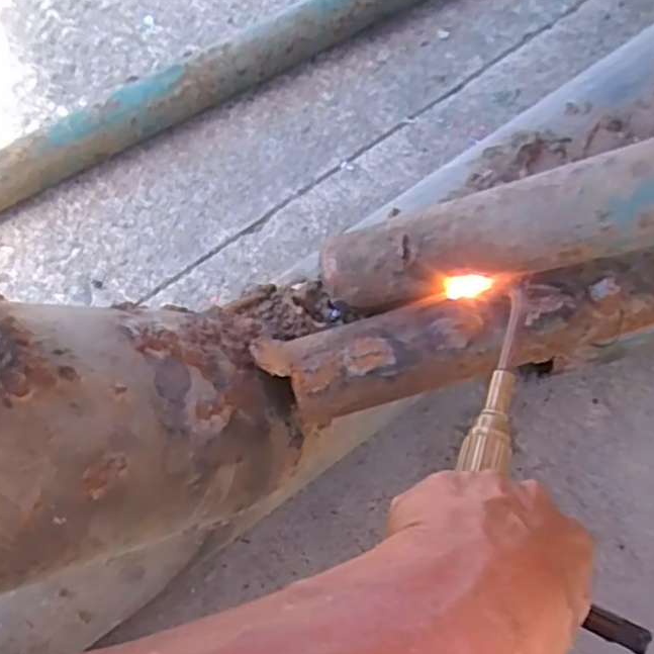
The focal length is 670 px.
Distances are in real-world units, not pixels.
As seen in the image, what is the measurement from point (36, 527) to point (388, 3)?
31.79 inches

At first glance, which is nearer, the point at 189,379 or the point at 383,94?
the point at 189,379

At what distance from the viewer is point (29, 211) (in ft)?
2.605

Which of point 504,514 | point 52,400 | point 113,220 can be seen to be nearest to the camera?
point 504,514

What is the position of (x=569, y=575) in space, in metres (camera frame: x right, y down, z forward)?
(0.089, 0.092, 0.243)

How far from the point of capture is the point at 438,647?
201 millimetres

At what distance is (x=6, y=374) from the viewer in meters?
0.298

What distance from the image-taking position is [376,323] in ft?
1.499

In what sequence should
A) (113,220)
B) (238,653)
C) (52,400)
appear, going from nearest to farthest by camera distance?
(238,653) < (52,400) < (113,220)

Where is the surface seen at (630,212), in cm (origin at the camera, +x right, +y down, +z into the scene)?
(17.1, -6.2, 41.0)

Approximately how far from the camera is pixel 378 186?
82.0 cm

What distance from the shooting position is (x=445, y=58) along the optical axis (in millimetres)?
914

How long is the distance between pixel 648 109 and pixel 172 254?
0.485 meters

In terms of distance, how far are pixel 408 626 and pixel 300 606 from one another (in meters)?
0.037

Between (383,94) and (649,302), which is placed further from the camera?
(383,94)

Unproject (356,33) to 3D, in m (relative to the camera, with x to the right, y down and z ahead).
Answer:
(0.033, -0.364, 0.918)

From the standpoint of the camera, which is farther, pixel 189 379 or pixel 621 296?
pixel 621 296

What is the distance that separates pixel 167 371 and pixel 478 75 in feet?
2.189

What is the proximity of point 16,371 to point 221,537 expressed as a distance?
264mm

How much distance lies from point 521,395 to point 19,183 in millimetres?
588

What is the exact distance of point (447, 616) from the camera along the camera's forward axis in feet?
0.678

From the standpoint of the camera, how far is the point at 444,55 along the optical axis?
916 millimetres

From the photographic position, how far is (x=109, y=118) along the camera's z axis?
2.591 ft
